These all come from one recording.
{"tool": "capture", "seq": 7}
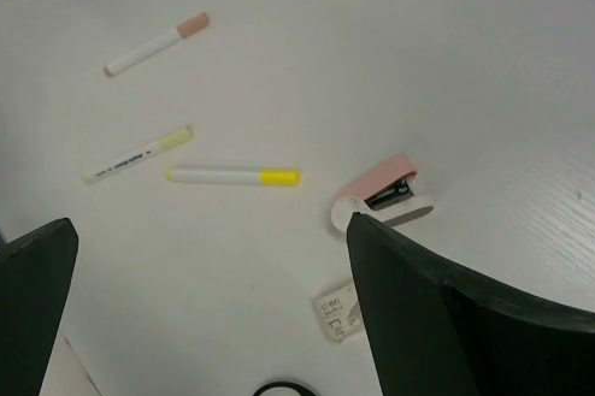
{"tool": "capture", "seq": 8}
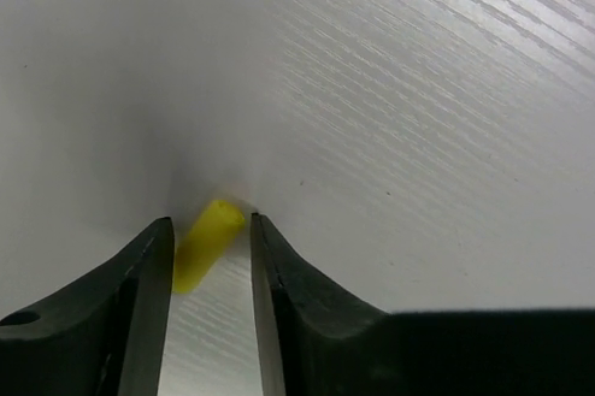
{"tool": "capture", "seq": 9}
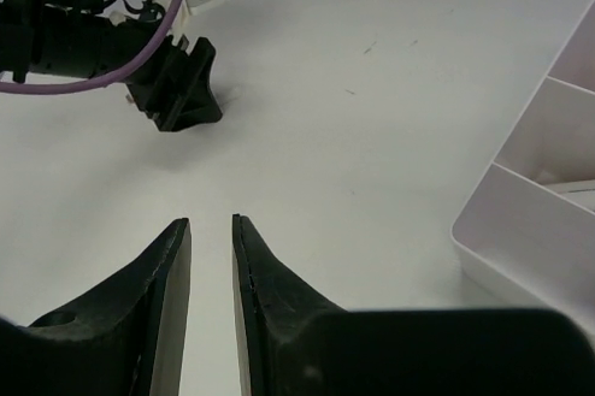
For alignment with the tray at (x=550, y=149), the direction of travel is right.
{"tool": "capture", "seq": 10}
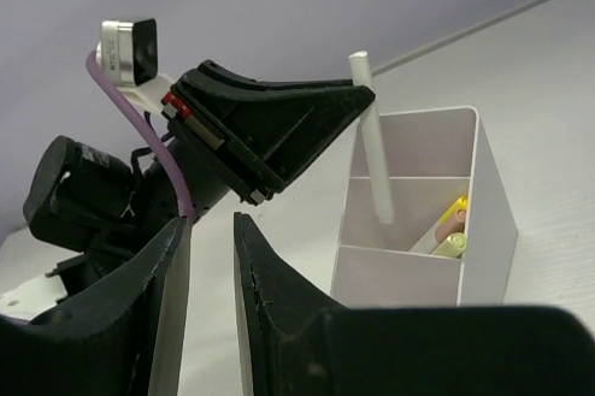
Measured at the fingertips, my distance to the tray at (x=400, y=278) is 10 inches.
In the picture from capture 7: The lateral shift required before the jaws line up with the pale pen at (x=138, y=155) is 3 inches left.
